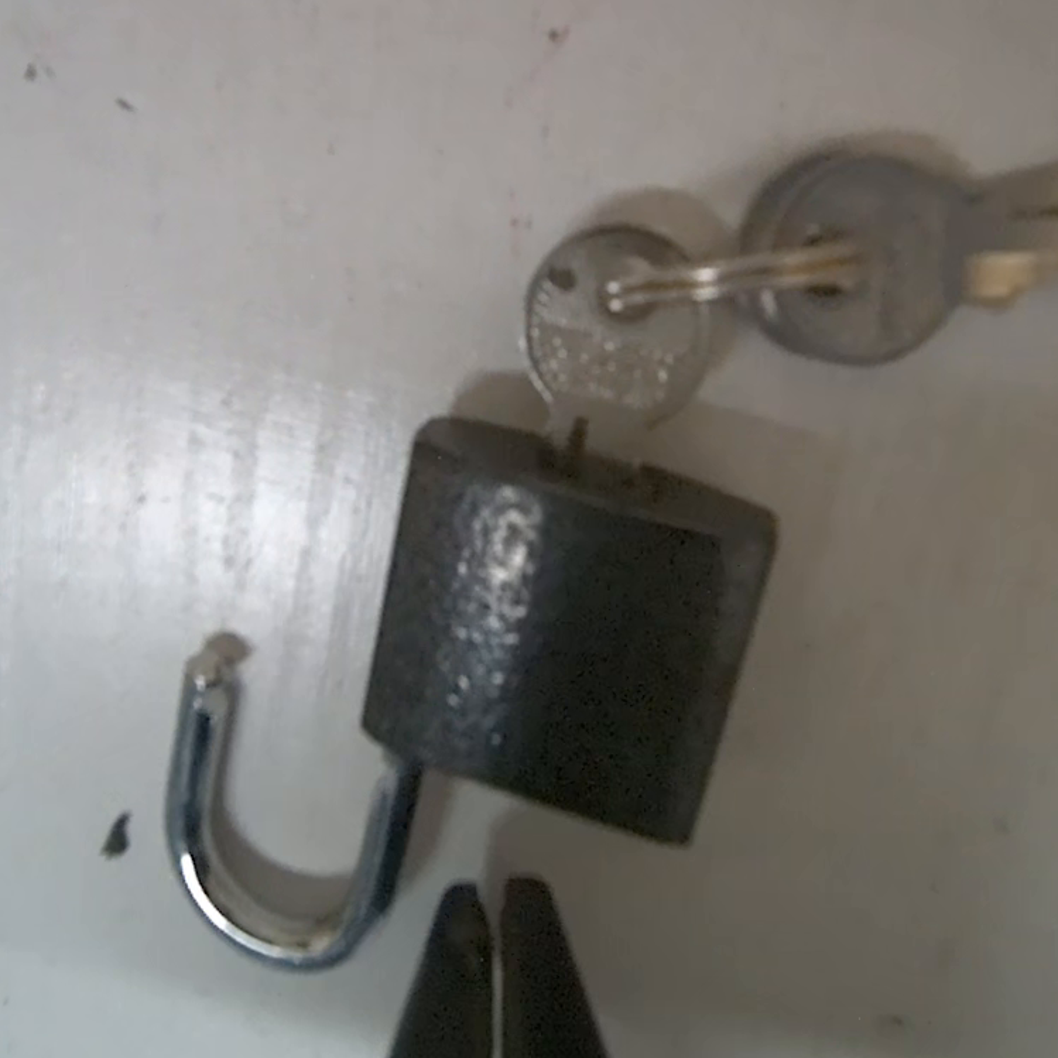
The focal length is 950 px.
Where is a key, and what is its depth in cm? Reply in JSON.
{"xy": [619, 365], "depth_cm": 8.7}
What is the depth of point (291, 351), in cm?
9.0
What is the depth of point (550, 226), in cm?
8.5
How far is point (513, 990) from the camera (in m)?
0.077
